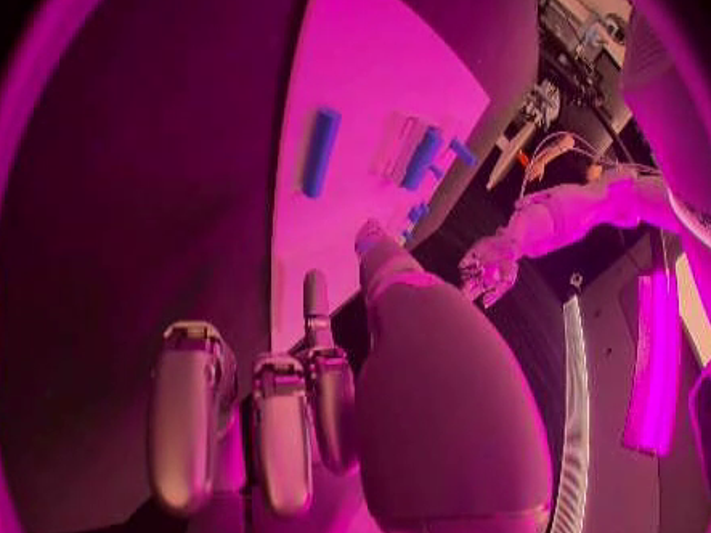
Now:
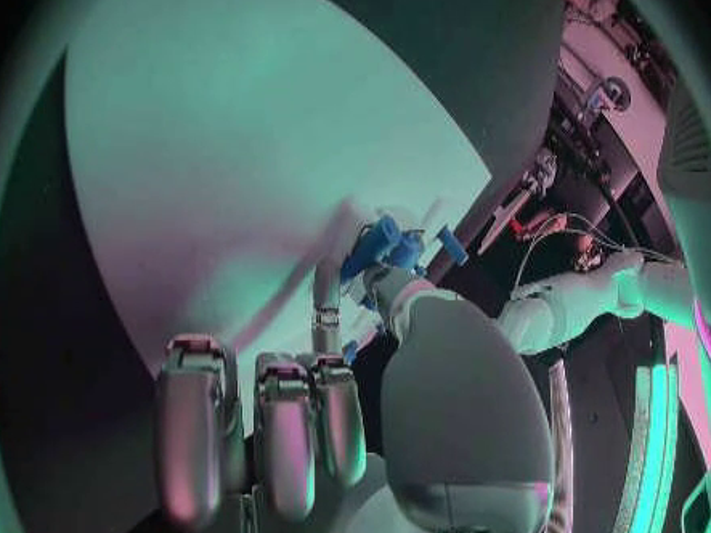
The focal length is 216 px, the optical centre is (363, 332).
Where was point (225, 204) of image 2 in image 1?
[340, 89]
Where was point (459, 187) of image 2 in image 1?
[464, 105]
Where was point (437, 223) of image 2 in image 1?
[447, 135]
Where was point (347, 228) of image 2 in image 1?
[395, 120]
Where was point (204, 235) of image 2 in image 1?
[327, 104]
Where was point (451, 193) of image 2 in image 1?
[458, 109]
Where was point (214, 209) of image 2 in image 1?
[335, 90]
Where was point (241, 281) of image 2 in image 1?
[335, 145]
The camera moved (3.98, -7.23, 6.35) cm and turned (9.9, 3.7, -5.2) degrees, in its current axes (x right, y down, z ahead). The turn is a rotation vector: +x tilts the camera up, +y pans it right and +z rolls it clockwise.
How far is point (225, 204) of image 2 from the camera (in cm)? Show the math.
Match in image 1: (340, 89)
Lens distortion: too large to triangulate
Estimated depth ≈ 6.6 cm
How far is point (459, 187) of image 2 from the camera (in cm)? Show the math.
Match in image 1: (464, 105)
Lens distortion: too large to triangulate
Estimated depth ≈ 20.9 cm
